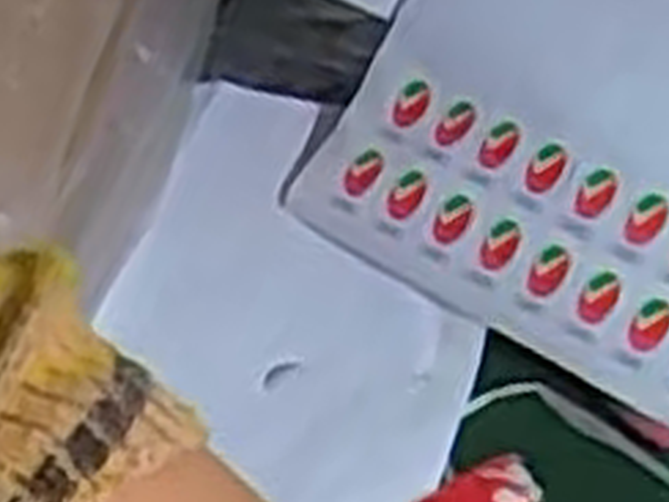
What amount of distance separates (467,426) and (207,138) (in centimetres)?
19.1

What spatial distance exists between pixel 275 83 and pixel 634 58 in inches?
6.44

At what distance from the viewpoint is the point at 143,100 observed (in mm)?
719

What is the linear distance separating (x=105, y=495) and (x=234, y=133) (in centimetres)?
50.5

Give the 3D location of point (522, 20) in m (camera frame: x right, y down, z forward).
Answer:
(0.072, -0.088, 0.693)

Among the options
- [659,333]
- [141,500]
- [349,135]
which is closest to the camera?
[141,500]

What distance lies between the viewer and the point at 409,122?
690 mm

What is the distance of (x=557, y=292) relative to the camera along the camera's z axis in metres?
0.65

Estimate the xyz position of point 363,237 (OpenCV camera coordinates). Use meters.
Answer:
(0.011, -0.005, 0.691)

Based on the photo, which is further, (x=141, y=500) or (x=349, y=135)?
(x=349, y=135)

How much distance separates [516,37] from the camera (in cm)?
68.6

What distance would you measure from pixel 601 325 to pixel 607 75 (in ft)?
0.33

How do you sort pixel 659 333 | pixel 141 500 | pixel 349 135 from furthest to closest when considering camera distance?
1. pixel 349 135
2. pixel 659 333
3. pixel 141 500

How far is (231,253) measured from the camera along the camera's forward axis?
2.387 ft

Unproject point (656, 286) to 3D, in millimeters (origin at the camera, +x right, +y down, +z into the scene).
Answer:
(114, 12, 632)

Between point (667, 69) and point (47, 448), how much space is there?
17.93 inches

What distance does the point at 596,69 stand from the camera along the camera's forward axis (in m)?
0.68

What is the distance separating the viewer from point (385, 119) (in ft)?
2.28

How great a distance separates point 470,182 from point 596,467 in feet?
0.40

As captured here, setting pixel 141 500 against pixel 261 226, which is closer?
pixel 141 500

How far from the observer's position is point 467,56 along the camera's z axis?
683 millimetres

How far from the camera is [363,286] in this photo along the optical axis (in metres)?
0.68
